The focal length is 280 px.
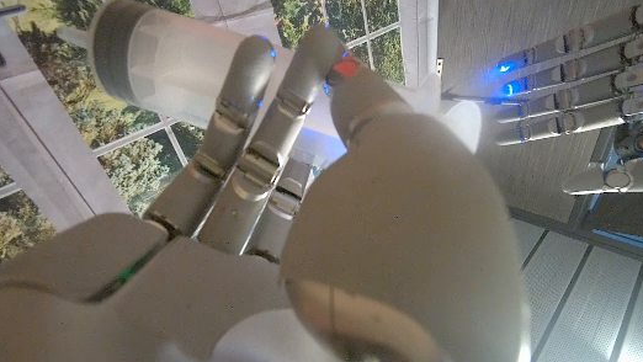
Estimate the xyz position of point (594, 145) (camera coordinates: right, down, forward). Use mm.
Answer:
(1296, -153, 1453)

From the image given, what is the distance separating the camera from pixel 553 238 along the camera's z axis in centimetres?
176.0

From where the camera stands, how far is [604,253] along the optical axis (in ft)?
5.327

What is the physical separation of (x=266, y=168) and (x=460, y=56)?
195.0 centimetres

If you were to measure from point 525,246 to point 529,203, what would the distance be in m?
0.255

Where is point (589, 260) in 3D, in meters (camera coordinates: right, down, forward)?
(1.420, 0.396, 1.601)

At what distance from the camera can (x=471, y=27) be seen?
5.402ft

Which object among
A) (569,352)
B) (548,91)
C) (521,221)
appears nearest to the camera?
(548,91)

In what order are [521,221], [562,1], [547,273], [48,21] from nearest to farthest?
[48,21] → [562,1] → [547,273] → [521,221]

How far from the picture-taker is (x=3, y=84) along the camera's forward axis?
0.320 meters

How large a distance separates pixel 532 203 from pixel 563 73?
189.1cm

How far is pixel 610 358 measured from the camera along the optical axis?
3.931 ft

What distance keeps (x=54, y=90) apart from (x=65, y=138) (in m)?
0.062

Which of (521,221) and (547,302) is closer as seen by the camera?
(547,302)

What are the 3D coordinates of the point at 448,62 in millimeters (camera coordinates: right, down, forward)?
(770, -672, 1792)

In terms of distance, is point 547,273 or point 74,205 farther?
point 547,273

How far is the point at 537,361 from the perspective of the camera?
124.8 cm

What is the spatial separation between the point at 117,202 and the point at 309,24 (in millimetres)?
487

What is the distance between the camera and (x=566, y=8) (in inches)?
54.60

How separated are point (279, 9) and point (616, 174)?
52.9 cm

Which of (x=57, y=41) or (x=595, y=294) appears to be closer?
(x=57, y=41)

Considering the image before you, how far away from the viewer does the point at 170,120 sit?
18.05 inches

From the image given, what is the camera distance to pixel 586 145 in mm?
1469
